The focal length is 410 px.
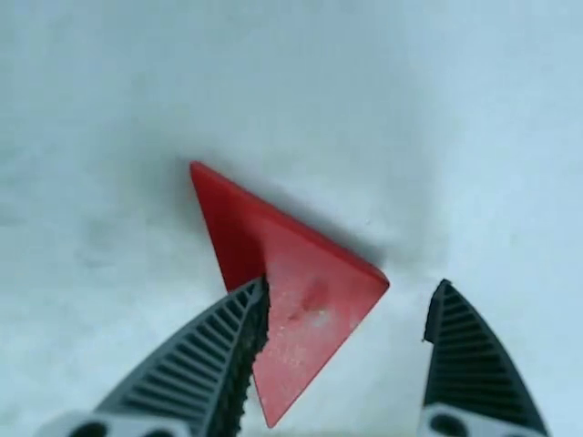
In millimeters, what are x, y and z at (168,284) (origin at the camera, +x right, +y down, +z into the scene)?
(-38, 20, 126)

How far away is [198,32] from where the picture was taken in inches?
4.05

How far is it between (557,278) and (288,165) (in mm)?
102

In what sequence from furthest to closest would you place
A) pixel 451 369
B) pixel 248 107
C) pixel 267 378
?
pixel 267 378
pixel 248 107
pixel 451 369

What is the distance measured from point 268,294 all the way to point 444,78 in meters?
0.078

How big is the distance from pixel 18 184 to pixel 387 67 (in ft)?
0.340

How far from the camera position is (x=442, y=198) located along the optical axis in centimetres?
12.6

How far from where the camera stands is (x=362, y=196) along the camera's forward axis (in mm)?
123

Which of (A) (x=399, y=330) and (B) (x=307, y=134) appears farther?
(A) (x=399, y=330)

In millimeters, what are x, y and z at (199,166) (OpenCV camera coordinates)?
(-25, -15, 112)

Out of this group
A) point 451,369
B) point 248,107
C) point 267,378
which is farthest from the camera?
point 267,378

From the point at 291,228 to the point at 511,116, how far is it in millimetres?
71

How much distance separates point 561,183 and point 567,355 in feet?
0.230

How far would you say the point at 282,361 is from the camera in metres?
0.131

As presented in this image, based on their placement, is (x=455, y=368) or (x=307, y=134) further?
(x=307, y=134)

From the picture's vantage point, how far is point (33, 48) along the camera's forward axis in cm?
10.0

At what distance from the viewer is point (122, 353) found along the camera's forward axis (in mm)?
133

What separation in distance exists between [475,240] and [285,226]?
0.063 m

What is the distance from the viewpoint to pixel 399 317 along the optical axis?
14.0 centimetres

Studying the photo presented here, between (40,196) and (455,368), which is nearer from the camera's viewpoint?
(455,368)

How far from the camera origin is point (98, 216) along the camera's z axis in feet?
0.380

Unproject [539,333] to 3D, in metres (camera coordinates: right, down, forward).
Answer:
(0.089, 0.041, 0.149)

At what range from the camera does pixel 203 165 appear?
11.3 cm
